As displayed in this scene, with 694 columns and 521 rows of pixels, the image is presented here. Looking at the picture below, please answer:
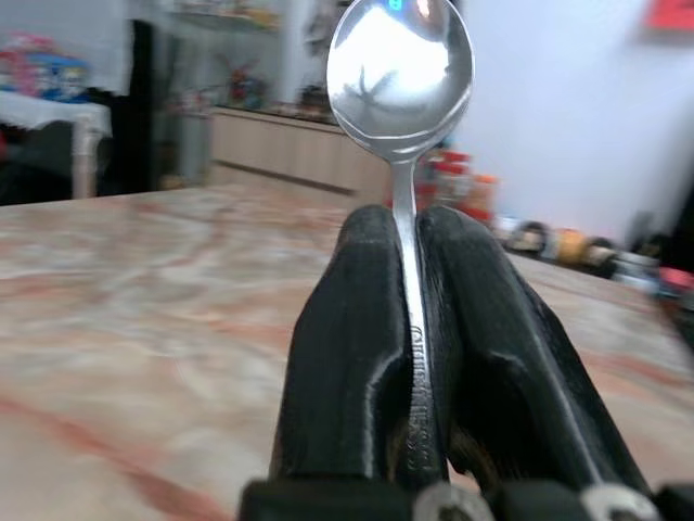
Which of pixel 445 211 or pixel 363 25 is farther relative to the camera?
pixel 363 25

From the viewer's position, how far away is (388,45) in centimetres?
12.0

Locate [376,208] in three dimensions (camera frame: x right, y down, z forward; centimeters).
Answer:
(0.6, -1.0, 9.2)

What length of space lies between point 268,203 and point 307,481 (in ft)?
3.203

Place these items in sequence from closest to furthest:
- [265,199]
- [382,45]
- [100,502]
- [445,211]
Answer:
[445,211]
[382,45]
[100,502]
[265,199]

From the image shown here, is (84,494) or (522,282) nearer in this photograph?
(522,282)

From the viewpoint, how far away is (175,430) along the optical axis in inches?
10.49

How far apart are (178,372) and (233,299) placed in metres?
0.157

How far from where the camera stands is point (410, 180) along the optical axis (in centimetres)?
10.9

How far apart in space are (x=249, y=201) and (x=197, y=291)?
1.844 ft

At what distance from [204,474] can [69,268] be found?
381mm

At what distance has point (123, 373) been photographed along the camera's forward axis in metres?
0.318

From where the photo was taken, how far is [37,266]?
499mm

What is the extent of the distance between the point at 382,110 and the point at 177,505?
213 mm

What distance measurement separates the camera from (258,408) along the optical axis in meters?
0.298

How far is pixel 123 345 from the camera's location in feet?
1.169

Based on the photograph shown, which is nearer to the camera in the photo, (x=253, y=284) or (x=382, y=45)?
(x=382, y=45)

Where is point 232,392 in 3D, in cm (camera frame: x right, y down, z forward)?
(-8.2, 9.8, 31.3)

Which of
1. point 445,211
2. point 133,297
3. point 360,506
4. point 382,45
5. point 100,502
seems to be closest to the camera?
point 360,506

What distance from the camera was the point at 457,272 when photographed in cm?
7.2

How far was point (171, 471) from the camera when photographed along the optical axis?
23.5 centimetres

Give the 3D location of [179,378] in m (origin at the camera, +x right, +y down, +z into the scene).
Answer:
(-0.124, 0.091, 0.322)

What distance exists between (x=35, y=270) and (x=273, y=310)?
0.277m
